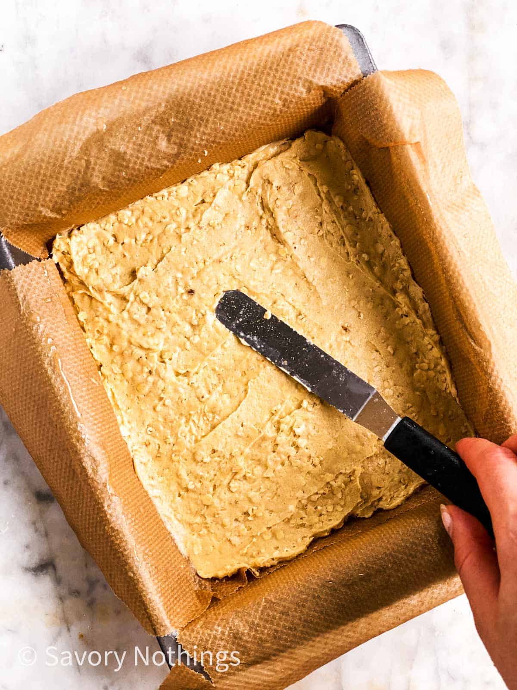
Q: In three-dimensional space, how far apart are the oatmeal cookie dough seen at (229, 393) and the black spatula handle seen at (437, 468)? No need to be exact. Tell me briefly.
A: Around 0.13m, point to point.
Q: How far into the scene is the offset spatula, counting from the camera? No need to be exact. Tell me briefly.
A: Maybe 0.49m.
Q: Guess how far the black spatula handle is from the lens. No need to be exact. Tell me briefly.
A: About 0.47m.
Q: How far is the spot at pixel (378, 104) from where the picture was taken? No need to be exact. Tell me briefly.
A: Close to 0.48m.
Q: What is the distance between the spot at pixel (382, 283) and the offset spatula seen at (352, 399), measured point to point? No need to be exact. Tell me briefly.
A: Roughly 0.08m in a straight line.
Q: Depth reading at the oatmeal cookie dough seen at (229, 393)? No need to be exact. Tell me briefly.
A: Roughly 0.51m from the viewpoint.
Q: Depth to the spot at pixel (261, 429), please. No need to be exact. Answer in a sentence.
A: I'd estimate 0.51m.
